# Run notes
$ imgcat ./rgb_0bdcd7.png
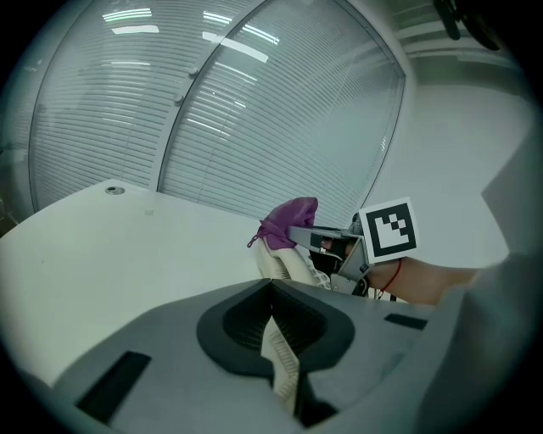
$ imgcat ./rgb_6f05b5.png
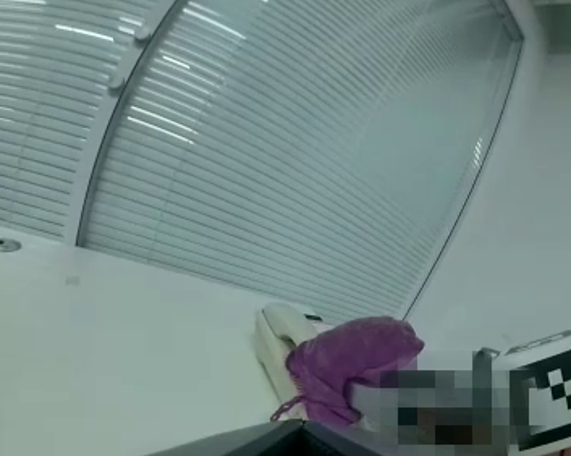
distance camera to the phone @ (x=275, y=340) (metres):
0.291
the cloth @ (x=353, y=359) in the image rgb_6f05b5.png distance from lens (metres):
0.194
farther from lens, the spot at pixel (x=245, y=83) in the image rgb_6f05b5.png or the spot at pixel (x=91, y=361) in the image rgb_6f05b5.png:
spot at pixel (x=245, y=83) in the image rgb_6f05b5.png
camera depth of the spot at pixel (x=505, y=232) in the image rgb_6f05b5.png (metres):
0.720
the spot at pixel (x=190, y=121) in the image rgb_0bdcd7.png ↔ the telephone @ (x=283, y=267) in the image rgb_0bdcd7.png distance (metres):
0.540
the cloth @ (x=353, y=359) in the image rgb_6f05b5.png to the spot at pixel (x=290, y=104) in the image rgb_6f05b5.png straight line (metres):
0.573
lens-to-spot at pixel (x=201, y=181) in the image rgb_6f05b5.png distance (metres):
0.552
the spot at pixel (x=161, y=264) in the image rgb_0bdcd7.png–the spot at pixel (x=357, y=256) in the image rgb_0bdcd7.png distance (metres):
0.314
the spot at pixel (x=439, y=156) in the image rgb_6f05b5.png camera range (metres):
0.792
